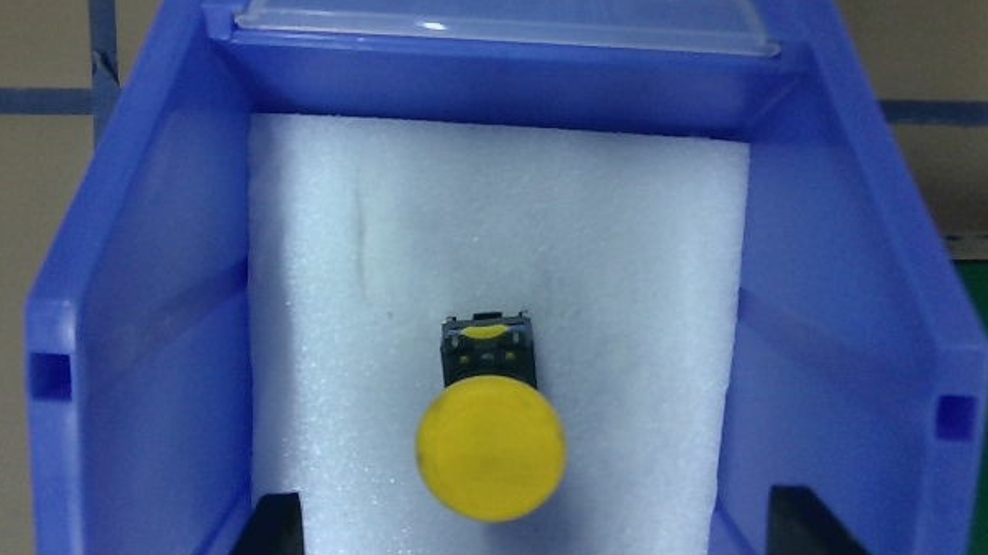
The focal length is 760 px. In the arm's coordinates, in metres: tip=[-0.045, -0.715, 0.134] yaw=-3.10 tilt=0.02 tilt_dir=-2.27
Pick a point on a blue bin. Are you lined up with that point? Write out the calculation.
Blue bin: at (857, 389)
Going straight down, the gripper lands at: (519, 455)
Error right in the image ~ 0.085 m
Error up in the image ~ 0.015 m
Image right, in the arm's axes = (cos(yaw), sin(yaw)) = (cos(-3.10), sin(-3.10)) = (-0.999, -0.042)
Image up, in the arm's axes = (-sin(yaw), cos(yaw)) = (0.042, -0.999)
Move = error right * image right + error up * image up = 0.085 * (-0.999, -0.042) + 0.015 * (0.042, -0.999) = (-0.084, -0.019) m
Target = tip + move = (-0.045, -0.715) + (-0.084, -0.019) = (-0.129, -0.734) m
Length of the move = sqrt((-0.084)**2 + (-0.019)**2) = 0.086 m
Lined up (within 0.02 m)? 0.086 >= 0.02, so no
